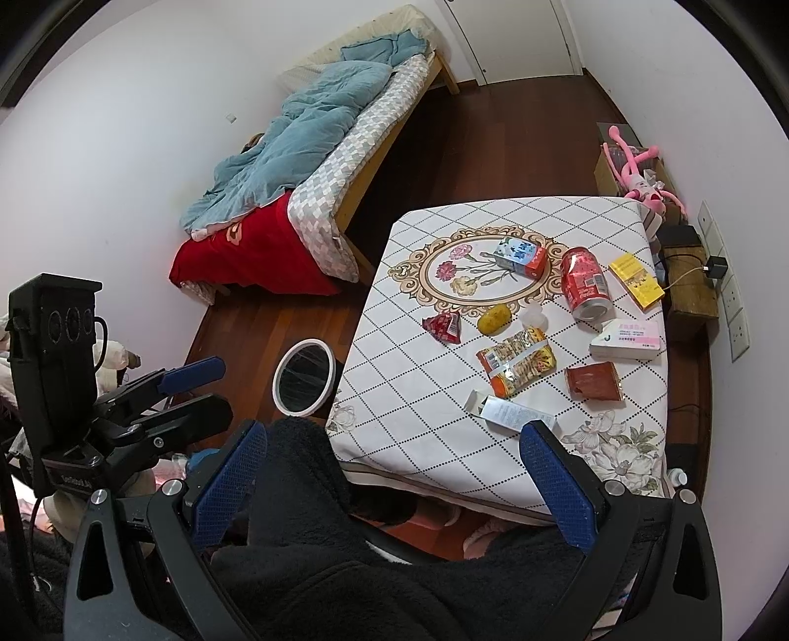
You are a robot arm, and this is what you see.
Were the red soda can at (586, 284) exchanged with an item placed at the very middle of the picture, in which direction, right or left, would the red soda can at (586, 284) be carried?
Left.
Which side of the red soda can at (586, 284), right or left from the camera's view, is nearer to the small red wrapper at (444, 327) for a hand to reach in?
Left.
